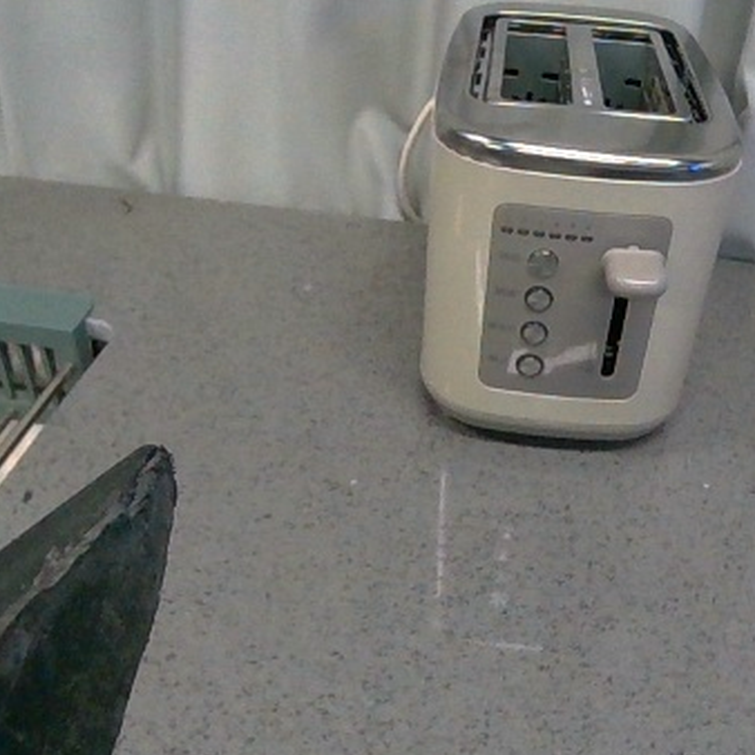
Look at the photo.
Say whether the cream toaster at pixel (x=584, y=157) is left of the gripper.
nope
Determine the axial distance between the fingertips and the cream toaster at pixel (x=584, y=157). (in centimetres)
~30.1 cm
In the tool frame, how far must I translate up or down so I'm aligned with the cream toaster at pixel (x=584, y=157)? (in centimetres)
down 7.1 cm
